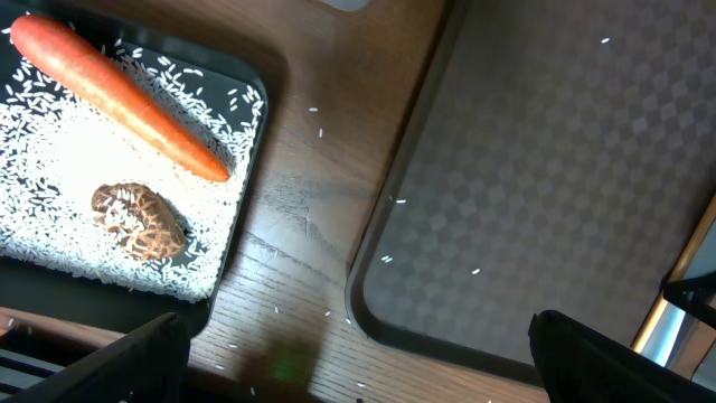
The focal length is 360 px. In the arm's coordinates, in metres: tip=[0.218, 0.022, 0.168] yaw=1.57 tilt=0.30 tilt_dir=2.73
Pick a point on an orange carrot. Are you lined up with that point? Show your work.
Orange carrot: pixel (63, 55)
Where the gripper would land: (329, 203)
Error right in the image ≈ -0.153 m
Error up in the image ≈ 0.094 m
Image right, in the arm's axes = (cos(yaw), sin(yaw)) = (cos(1.57), sin(1.57)) = (0.001, 1.000)
Image up, in the arm's axes = (-sin(yaw), cos(yaw)) = (-1.000, 0.001)
Move = error right × image right + error up × image up = -0.153 × (0.001, 1.000) + 0.094 × (-1.000, 0.001) = (-0.094, -0.153) m
Target = tip + move = (0.218, 0.022) + (-0.094, -0.153) = (0.124, -0.131) m
Length of the move = √((-0.094)² + (-0.153)²) = 0.180 m
Lined up (within 0.02 m)? 0.180 ≥ 0.02, so no
